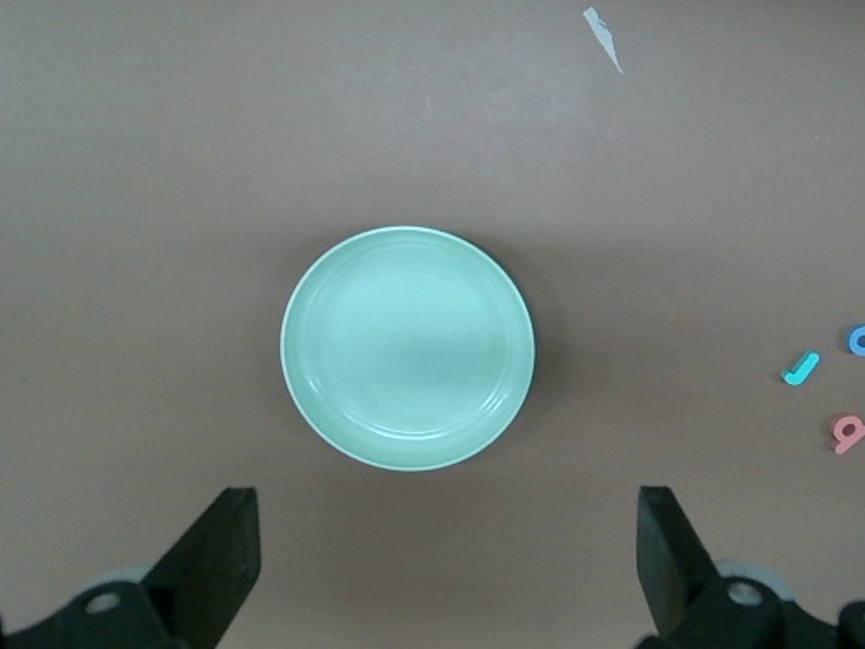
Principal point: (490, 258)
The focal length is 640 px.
Could you work out the 3D offset from the gripper's fingertips to the paper scrap? Three numbers please, in centimeters, along the camera axes: x right, y down, z forward. (8.6, -24.8, 31.9)
